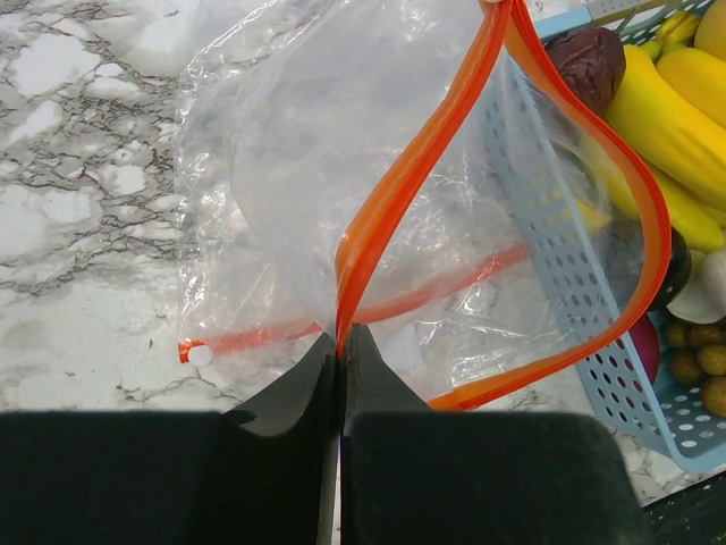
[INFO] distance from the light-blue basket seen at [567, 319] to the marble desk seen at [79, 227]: 0.360 m
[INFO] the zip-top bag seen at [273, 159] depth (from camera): 0.329 m
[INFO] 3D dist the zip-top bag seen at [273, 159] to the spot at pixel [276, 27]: 0.103 m
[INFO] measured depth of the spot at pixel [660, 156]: 0.272 m
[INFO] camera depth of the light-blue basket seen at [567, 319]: 0.337 m
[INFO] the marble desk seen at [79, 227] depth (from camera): 0.306 m
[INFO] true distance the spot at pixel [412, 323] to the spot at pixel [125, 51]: 0.288 m
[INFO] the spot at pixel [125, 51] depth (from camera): 0.319 m
